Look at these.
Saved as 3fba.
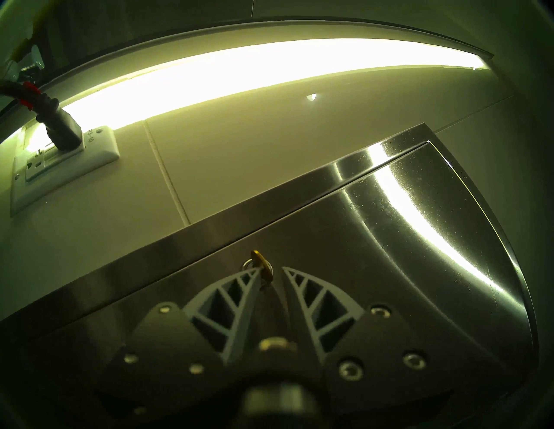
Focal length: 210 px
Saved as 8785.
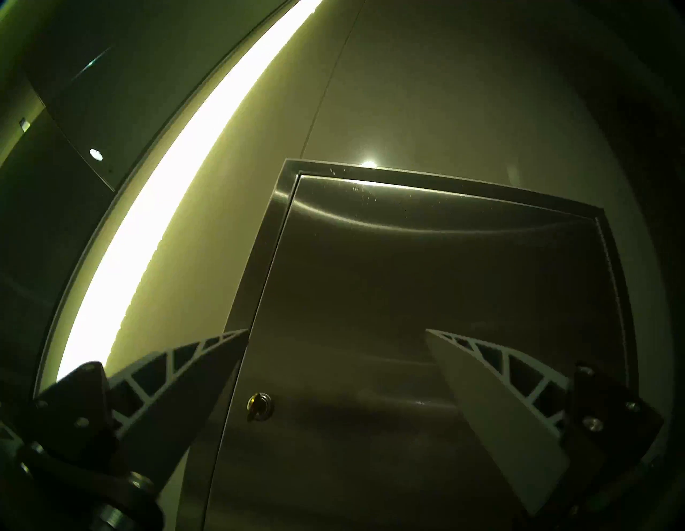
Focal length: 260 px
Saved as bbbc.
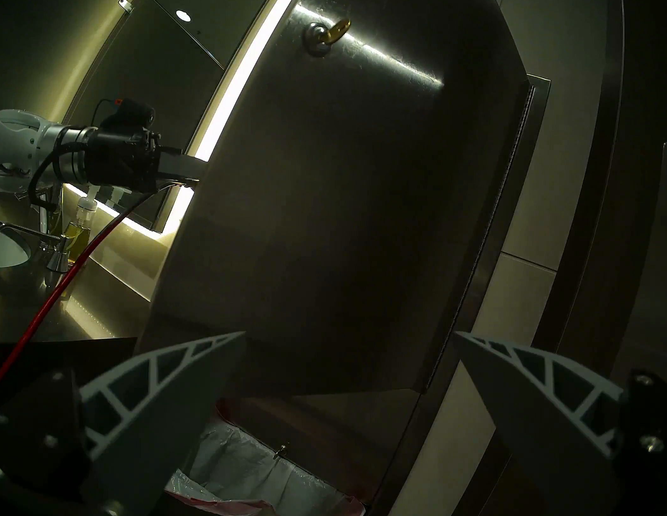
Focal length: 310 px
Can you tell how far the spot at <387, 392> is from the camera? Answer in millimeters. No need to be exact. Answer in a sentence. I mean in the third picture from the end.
By my estimate, the spot at <387, 392> is 42 mm from the camera.
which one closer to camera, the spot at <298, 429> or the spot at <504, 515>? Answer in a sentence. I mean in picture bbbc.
When the spot at <298, 429> and the spot at <504, 515> are compared by distance to the camera, the closer is the spot at <504, 515>.
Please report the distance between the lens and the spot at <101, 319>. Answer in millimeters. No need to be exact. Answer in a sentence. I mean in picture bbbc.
From where the picture was taken, the spot at <101, 319> is about 557 mm away.
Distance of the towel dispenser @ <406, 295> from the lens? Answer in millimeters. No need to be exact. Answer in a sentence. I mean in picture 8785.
The distance between the lens and the towel dispenser @ <406, 295> is 242 mm.
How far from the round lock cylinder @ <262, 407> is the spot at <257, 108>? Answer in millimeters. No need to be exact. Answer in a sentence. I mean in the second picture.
Between the spot at <257, 108> and the round lock cylinder @ <262, 407>, the distance is 420 mm.
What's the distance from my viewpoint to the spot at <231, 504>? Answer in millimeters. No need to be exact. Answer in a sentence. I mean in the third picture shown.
The camera is separated from the spot at <231, 504> by 526 mm.
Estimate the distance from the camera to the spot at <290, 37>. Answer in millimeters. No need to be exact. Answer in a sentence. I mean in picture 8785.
The spot at <290, 37> appears at a camera distance of 530 mm.
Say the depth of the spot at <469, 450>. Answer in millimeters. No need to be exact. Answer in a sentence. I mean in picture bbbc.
The spot at <469, 450> sits 402 mm from the camera.
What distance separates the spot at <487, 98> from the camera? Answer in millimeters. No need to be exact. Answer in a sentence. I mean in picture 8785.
The distance from the camera to the spot at <487, 98> is 397 mm.
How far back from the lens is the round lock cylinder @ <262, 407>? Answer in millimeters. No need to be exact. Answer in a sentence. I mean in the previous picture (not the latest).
The image puts the round lock cylinder @ <262, 407> at a depth of 203 mm.
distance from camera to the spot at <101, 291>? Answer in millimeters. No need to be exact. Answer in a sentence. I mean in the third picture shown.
The camera sees the spot at <101, 291> at a depth of 635 mm.
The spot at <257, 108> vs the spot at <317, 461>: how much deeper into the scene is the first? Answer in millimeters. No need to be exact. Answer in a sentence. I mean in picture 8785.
With the spot at <317, 461> set to zero depth, the spot at <257, 108> sits at 212 mm.
